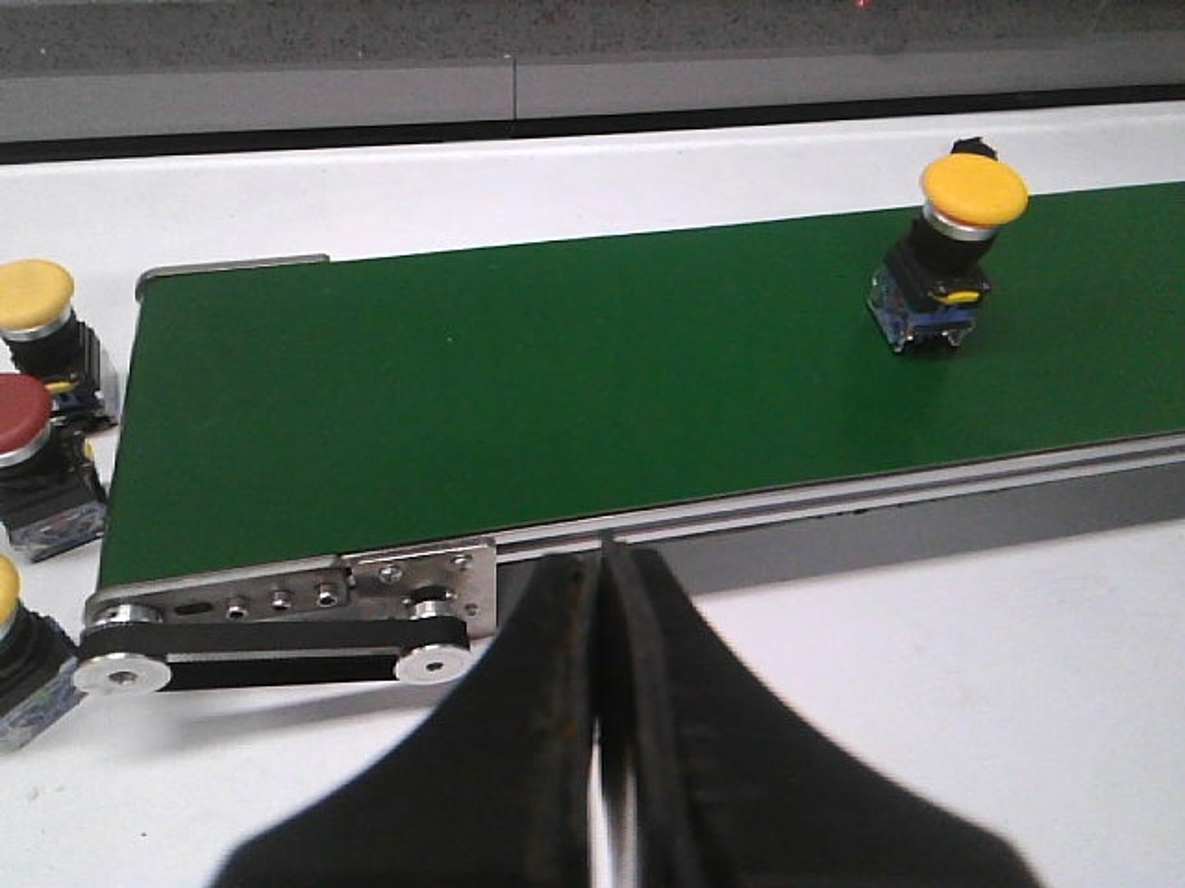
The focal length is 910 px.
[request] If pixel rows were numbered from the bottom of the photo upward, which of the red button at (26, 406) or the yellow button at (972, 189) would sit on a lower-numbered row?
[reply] the red button
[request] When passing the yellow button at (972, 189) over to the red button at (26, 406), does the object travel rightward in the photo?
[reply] no
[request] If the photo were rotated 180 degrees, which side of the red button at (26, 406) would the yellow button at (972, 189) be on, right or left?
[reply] left
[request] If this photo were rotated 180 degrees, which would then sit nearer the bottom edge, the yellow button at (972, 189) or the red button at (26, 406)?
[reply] the yellow button
